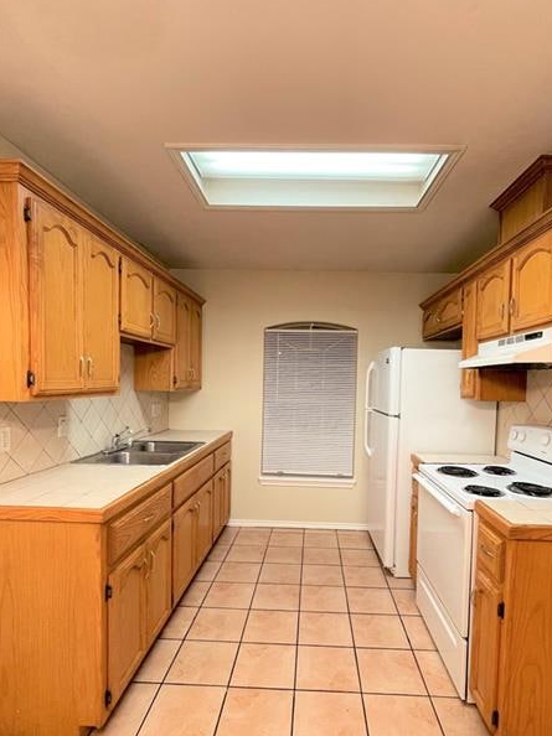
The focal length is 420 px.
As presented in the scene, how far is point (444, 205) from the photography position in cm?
244

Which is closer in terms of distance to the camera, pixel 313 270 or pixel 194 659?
pixel 194 659

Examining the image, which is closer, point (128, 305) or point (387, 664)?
point (387, 664)

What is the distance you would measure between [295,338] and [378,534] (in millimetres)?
1901

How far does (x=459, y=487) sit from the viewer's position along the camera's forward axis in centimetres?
197

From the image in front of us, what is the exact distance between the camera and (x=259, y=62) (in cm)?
147

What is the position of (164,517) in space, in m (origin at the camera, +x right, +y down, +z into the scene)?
(-0.58, 0.79, 2.17)

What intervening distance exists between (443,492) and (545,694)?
88 centimetres

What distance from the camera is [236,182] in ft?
8.60

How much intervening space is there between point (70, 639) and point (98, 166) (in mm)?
2110

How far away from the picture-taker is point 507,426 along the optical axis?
275 cm

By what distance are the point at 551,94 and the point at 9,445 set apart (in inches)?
101

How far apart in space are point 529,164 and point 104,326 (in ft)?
7.18

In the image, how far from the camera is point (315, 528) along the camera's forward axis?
12.7 ft

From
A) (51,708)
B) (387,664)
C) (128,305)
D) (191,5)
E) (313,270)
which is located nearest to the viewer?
(191,5)

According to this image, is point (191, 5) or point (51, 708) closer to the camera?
point (191, 5)

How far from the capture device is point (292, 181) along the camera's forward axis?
8.52 ft

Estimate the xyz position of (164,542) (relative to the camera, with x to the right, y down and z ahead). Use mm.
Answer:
(-587, 932, 2184)

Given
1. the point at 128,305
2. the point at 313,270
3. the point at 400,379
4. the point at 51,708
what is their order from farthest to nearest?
the point at 313,270
the point at 400,379
the point at 128,305
the point at 51,708

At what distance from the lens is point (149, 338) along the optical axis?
9.07 ft

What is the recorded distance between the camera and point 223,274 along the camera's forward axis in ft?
13.4

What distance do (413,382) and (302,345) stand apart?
1.33 metres

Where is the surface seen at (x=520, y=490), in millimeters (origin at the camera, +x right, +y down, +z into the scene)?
(1185, 595, 1915)
